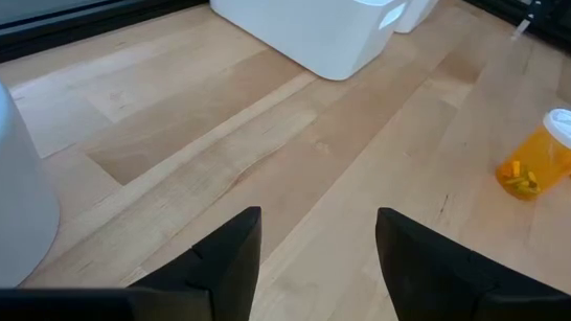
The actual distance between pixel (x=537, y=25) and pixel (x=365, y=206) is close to twenty-two inches.
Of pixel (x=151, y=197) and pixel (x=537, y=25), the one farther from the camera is pixel (x=537, y=25).
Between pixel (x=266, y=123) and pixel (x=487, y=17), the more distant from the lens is pixel (x=487, y=17).
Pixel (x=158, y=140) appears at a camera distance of nine inches.
